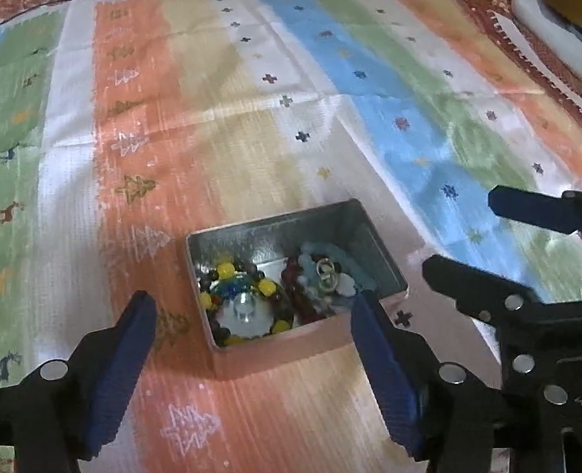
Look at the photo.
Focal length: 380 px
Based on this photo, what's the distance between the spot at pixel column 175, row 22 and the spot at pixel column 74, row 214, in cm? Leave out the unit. 39.8
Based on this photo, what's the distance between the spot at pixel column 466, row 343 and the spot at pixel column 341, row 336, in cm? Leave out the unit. 11.6
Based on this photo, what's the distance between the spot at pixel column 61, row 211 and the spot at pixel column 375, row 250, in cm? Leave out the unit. 28.6
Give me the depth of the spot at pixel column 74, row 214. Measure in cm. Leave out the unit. 31.8
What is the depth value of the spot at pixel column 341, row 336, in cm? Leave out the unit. 27.2
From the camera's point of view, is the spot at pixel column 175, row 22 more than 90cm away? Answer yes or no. no
